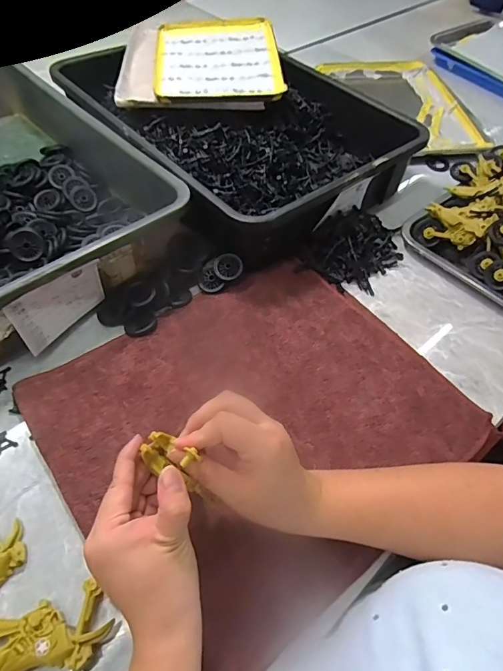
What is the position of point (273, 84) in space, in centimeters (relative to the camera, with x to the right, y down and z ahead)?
(3.5, -40.1, 69.5)

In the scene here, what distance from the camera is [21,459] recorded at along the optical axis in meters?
0.420

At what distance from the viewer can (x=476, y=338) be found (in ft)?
1.738

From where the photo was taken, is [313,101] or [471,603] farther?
[313,101]

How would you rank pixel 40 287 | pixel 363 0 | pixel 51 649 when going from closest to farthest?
pixel 51 649
pixel 40 287
pixel 363 0

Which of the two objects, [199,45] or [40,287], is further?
[199,45]

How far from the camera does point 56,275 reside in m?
0.441

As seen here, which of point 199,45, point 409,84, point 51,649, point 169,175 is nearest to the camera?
point 51,649

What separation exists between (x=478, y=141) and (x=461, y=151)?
5.3 cm

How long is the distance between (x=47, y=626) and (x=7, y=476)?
143 millimetres

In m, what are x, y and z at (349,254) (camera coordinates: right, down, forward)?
(0.129, -0.107, 0.573)

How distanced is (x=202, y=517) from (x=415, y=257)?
443mm

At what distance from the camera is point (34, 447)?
0.425 m

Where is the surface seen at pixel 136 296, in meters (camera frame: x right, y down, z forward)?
(-0.135, -0.046, 0.510)

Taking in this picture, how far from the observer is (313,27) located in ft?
5.844

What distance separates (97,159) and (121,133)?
8.2cm

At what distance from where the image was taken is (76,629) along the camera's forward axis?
1.057 feet

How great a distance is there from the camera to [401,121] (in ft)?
2.152

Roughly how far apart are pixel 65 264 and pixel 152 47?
1.691 feet

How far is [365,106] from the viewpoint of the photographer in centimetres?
68.9

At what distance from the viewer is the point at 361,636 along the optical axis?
0.899 feet

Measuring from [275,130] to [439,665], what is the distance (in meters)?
0.682

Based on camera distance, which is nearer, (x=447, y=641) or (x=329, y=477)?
(x=447, y=641)
